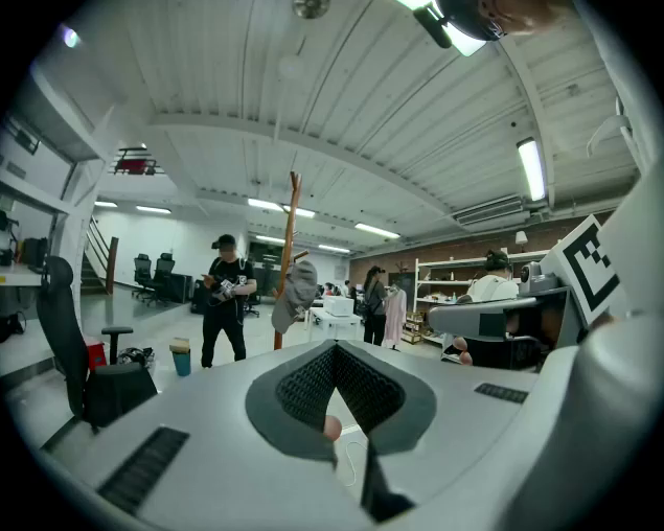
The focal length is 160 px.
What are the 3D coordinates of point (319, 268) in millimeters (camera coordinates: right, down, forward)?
(-444, 93, 5558)

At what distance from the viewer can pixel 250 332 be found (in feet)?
9.256

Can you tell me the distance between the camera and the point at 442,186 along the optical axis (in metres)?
2.066

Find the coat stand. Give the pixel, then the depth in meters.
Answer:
(290, 239), 0.626 meters

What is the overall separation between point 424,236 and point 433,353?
3.113 metres

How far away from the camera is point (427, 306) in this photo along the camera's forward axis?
3393 mm

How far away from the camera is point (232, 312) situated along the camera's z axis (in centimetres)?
137.1

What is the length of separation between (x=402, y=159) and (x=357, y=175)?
70.3 cm

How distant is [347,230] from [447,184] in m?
3.002

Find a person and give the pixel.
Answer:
(225, 302)

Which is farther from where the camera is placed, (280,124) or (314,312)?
(314,312)

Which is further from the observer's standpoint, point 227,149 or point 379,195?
point 379,195

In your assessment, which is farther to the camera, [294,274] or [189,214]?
[189,214]

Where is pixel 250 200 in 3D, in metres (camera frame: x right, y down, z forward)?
(-1.384, -1.107, 2.393)

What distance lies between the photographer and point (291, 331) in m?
3.305

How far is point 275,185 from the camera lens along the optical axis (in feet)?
8.611

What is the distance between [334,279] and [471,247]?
4302 millimetres

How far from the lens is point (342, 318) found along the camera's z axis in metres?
2.151

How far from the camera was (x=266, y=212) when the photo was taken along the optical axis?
2.959 metres
